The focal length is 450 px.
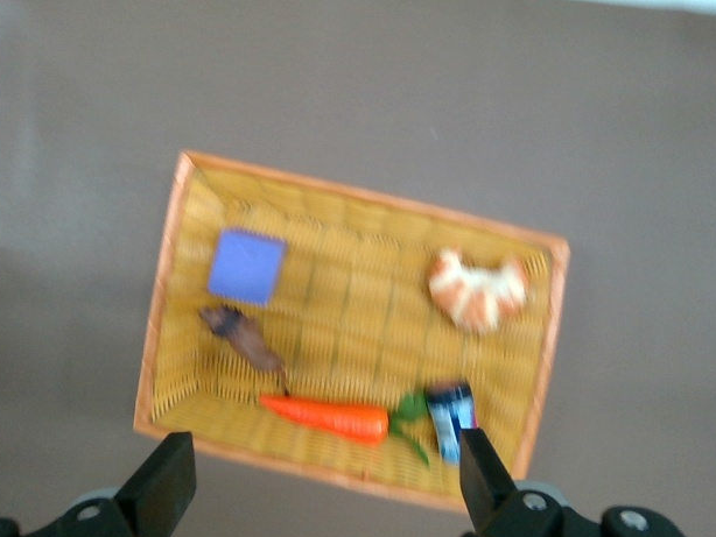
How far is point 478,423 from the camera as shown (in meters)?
0.490

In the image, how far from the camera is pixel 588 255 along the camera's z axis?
504 millimetres

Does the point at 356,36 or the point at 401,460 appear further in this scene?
the point at 356,36

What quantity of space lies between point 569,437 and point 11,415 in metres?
0.632

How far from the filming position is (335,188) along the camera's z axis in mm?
430

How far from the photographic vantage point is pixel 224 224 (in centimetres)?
49.2

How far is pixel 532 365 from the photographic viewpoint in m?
0.457

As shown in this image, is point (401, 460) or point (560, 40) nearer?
point (401, 460)

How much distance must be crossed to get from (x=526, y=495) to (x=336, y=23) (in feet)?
1.712

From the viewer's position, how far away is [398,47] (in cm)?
50.5

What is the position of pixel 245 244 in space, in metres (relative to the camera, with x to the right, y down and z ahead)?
(-0.108, -0.023, 0.435)

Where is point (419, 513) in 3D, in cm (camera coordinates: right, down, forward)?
(6.9, 27.6, 50.3)

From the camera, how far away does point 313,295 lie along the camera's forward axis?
50.0cm

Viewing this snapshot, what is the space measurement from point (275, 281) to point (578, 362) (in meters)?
0.348

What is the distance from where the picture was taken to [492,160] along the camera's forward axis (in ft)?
1.655

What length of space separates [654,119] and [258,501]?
2.034 feet

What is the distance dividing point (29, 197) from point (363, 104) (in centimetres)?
39.1

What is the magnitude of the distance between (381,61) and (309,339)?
0.322 metres

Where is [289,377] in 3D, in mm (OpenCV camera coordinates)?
(-76, 122, 501)

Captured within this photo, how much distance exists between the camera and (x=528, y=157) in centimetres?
50.5

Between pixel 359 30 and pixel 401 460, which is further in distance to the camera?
pixel 359 30
